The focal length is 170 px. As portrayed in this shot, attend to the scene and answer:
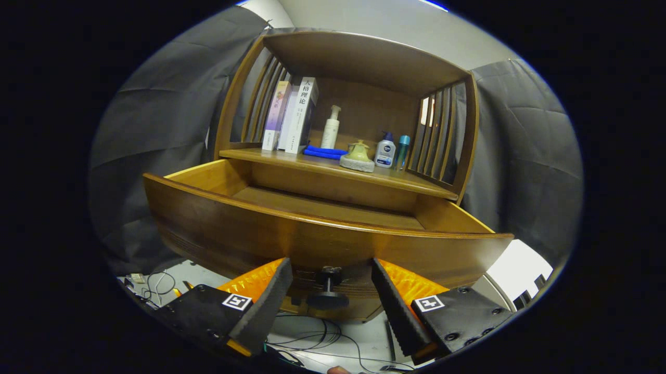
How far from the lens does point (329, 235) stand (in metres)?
0.124

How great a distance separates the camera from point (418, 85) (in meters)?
0.429

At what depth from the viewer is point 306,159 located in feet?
1.177

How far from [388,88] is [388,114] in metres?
0.132

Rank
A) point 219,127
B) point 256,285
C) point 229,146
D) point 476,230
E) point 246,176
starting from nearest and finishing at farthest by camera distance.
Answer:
point 256,285
point 476,230
point 219,127
point 229,146
point 246,176

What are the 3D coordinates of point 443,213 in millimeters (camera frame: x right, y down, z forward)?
(237, 51, 327)

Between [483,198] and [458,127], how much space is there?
0.614m

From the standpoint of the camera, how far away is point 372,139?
60.9 centimetres

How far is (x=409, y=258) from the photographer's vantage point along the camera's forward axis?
133mm

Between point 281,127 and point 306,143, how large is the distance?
12.9cm

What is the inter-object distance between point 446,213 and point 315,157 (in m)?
0.356

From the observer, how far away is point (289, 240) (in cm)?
12.6

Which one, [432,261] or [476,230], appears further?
[476,230]

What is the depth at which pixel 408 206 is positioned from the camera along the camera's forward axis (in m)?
0.484

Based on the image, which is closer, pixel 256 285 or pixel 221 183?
pixel 256 285

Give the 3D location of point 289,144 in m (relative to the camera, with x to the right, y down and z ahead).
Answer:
(-0.128, -0.151, 0.427)

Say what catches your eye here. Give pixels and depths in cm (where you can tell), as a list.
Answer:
- bench [364,174]: 30.5 cm
- drawer [322,234]: 12.3 cm
- knob [328,291]

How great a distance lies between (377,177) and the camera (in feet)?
0.992
